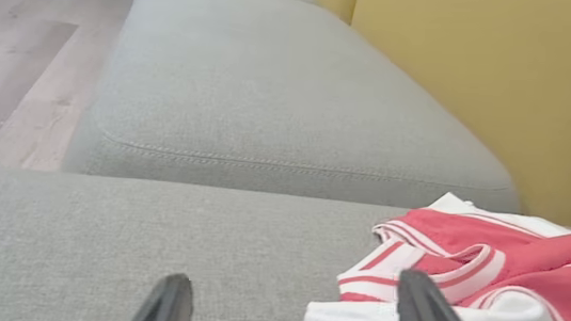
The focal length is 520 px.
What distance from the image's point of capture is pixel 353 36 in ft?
3.954

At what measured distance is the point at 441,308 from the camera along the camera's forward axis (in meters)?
0.088

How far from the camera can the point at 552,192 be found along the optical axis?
26.71 inches

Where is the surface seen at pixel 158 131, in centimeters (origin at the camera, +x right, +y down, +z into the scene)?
(-13.5, -2.9, 56.7)

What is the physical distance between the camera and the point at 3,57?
5.568ft

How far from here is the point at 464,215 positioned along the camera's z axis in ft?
1.368

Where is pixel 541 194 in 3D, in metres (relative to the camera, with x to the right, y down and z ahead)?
(0.343, 0.045, 0.694)

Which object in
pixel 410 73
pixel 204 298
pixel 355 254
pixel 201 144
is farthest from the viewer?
pixel 410 73

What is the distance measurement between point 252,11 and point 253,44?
30.2 centimetres

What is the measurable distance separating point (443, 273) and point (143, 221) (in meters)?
0.192

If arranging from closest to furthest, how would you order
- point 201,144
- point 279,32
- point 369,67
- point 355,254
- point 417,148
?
point 355,254
point 201,144
point 417,148
point 369,67
point 279,32

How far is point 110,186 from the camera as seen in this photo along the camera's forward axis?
15.69 inches

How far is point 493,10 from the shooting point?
88.0 centimetres

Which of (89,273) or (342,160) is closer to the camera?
(89,273)

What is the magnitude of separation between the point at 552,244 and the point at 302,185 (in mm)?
287

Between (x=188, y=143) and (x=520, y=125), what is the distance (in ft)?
1.584

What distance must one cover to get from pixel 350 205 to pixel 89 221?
21.1 centimetres

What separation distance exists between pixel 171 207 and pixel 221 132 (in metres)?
0.221

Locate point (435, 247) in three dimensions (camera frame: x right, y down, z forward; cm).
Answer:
(10.2, 5.9, 34.7)

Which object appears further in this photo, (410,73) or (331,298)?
(410,73)

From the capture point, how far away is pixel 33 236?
303mm

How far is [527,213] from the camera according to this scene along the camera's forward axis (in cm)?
71.8

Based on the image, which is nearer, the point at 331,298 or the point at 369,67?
the point at 331,298
